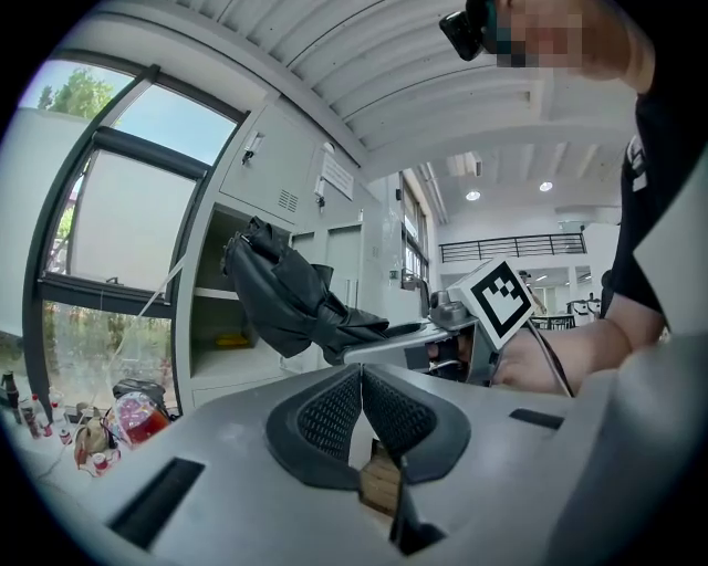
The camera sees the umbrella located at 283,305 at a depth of 147 mm.
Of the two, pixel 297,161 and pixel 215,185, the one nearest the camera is pixel 215,185.
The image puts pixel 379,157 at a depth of 1599 mm.
